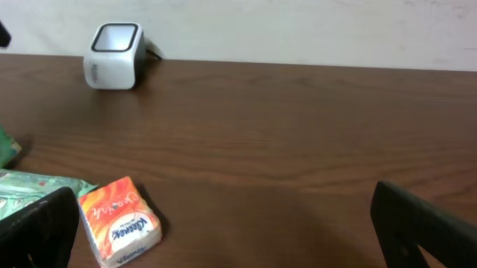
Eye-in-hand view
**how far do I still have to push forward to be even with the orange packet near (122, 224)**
Close to 10.4 centimeters.

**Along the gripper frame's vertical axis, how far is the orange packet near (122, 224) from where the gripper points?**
You'd move 11.7 centimeters down.

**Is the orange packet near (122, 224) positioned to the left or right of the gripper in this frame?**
For the orange packet near (122, 224), it's left.

